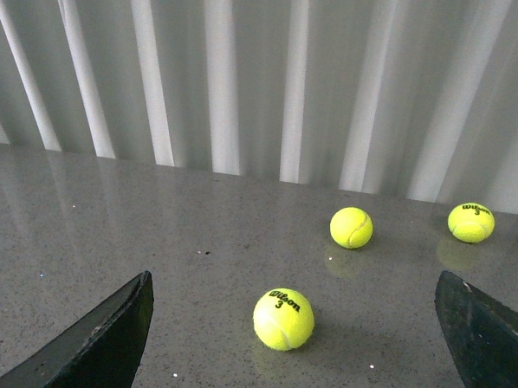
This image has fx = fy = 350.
<question>Quick one: fingertip distance to the tennis ball?
[a] 13 centimetres
[b] 27 centimetres</question>
<answer>b</answer>
